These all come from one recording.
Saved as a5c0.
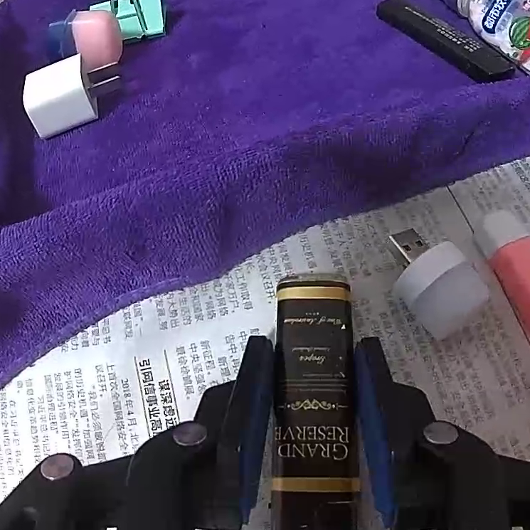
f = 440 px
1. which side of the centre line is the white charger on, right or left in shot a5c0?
Right
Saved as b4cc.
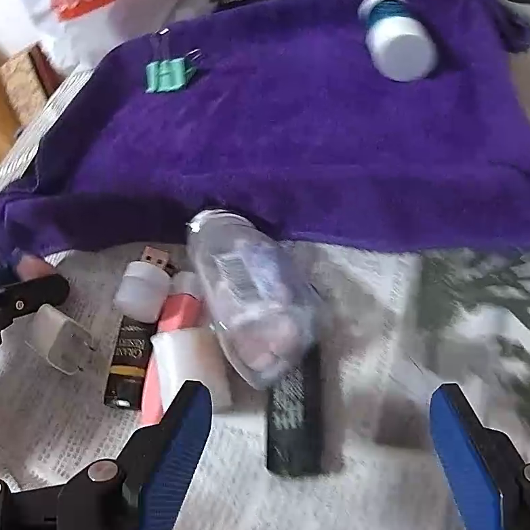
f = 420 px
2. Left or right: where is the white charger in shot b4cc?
Left
